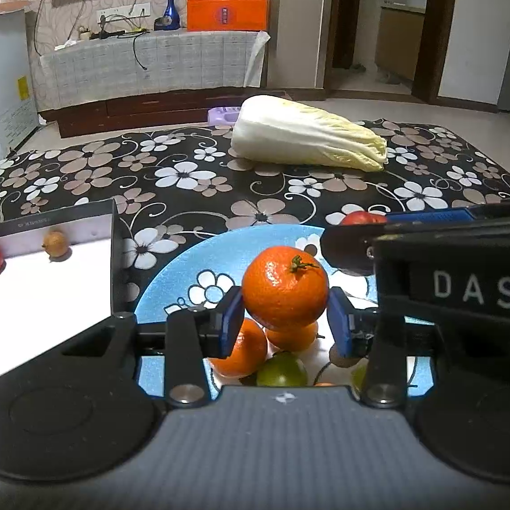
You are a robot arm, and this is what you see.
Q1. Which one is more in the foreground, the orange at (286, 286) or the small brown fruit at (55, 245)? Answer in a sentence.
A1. In this photo, of the orange at (286, 286) and the small brown fruit at (55, 245), the one closer to the camera is the orange.

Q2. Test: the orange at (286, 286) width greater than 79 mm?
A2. No.

